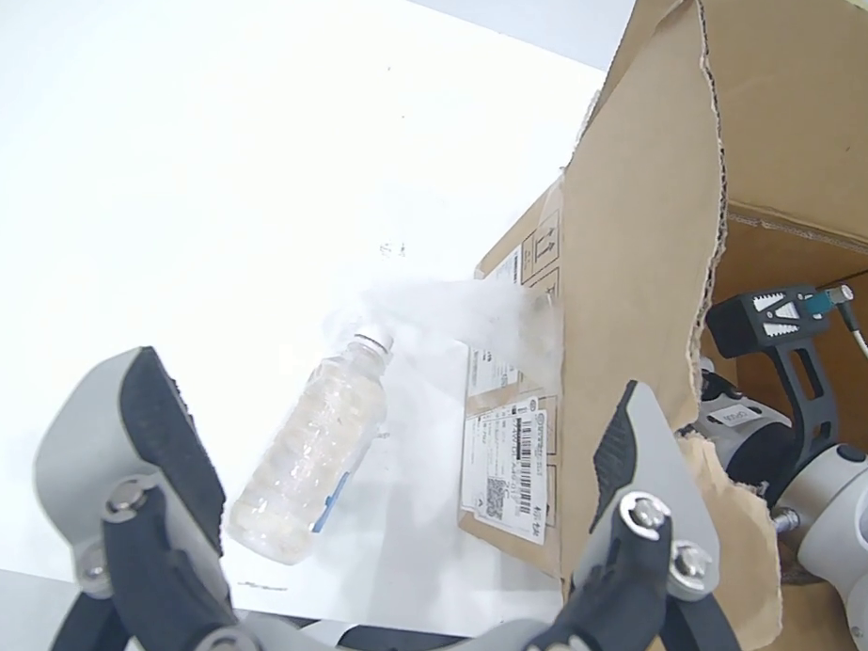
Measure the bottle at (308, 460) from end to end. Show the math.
Real size: about 18.3 cm
Endpoints: (257, 552), (383, 330)
Apparent size = sqrt((383 - 257)^2 + (552 - 330)^2) = 255 px
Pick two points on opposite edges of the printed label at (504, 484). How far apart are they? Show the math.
Real size: about 8.0 cm
Endpoints: (504, 406), (504, 530)
Apparent size = 530 - 406 = 124 px
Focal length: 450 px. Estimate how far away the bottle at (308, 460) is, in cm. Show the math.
Distance = focal length * real size / apparent size = 450 * 18.3 / 255 = 32.3 cm
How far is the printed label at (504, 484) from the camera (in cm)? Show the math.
Distance = focal length * real size / apparent size = 450 * 8.0 / 124 = 29.0 cm
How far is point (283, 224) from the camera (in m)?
0.390
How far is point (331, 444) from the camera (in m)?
0.322
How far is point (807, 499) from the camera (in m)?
0.246
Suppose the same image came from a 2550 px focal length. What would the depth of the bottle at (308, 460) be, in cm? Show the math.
Distance = focal length * real size / apparent size = 2550 * 18.3 / 255 = 183.0 cm
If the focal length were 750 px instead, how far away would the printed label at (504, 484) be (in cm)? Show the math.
Distance = focal length * real size / apparent size = 750 * 8.0 / 124 = 48.4 cm
